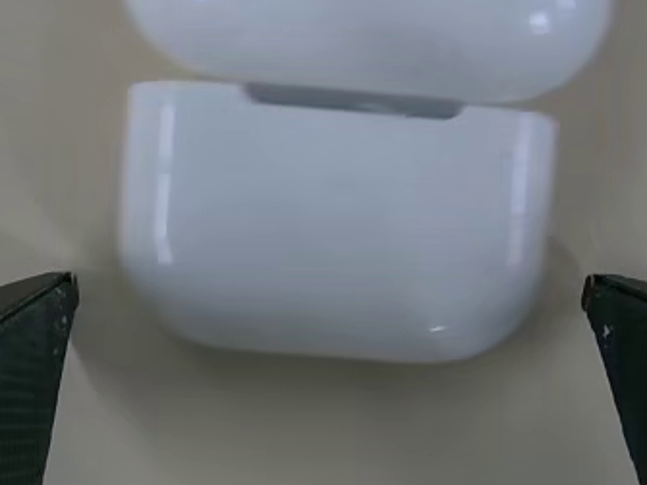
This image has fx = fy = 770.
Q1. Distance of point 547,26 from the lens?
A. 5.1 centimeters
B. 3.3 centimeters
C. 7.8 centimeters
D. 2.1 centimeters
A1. C

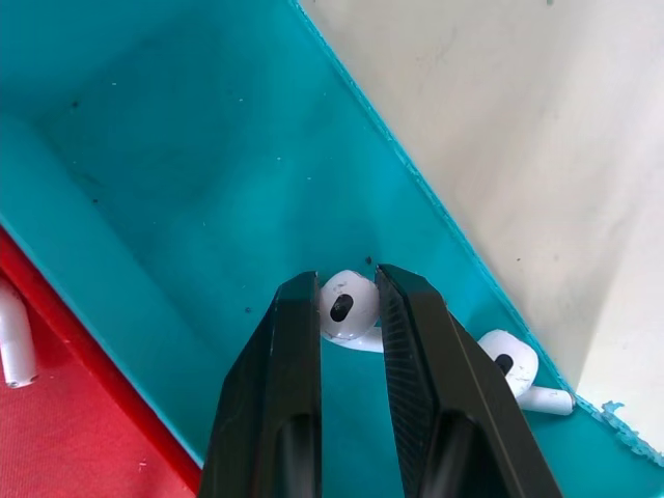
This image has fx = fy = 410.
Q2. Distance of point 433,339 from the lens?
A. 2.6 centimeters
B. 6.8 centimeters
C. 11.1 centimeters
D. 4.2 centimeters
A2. B

